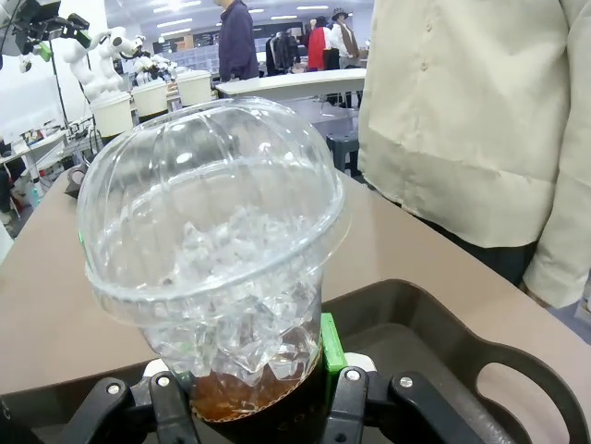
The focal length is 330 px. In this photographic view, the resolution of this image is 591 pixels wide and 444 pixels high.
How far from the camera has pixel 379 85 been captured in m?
0.498

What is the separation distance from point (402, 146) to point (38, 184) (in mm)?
2590

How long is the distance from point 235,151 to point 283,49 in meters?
7.029

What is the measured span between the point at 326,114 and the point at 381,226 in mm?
4859

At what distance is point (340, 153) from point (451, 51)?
78.15 inches

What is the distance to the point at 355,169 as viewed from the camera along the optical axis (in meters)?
2.544

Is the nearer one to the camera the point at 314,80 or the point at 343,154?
the point at 314,80

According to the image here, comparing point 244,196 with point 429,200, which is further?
point 429,200

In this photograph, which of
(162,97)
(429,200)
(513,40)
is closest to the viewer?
(513,40)

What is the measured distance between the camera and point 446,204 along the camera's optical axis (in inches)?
16.89

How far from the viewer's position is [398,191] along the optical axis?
52.1 centimetres

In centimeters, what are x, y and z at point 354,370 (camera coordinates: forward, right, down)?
(10.0, 1.9, 4.5)

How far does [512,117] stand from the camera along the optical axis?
0.987 ft

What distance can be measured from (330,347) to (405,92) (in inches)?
17.10

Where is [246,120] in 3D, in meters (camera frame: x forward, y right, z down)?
(0.094, -0.015, -0.032)

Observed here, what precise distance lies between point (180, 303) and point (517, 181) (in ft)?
1.280

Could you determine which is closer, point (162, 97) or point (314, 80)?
point (162, 97)

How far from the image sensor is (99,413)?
7.5cm

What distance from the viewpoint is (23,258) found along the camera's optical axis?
1.313 feet

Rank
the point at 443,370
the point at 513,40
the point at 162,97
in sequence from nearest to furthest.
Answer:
the point at 443,370, the point at 513,40, the point at 162,97

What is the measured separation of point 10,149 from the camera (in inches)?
66.08

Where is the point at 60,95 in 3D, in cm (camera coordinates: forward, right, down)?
(198.3, -181.7, -103.5)

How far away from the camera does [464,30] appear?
1.009 feet
